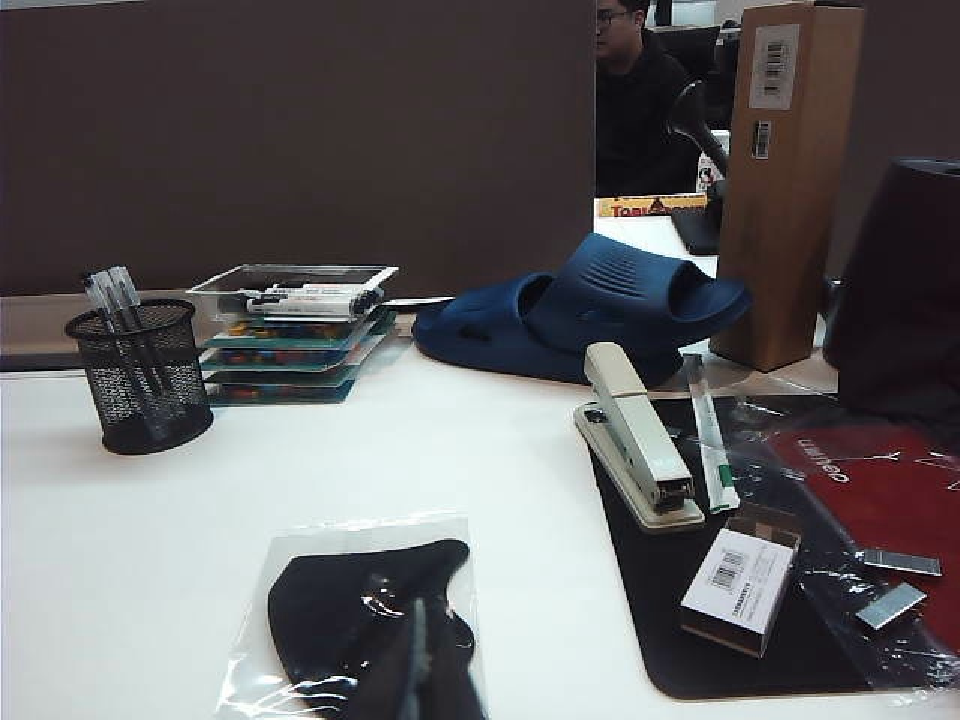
[request] Left or right of the gripper: the stapler at pixel (621, 428)? Answer in a sentence.
[reply] The answer is right.
[request] How far forward must the end effector still travel before its fingertips come level with the stapler at pixel (621, 428) in inches? No need to be exact. Tell me briefly.
[reply] 12 inches ahead.
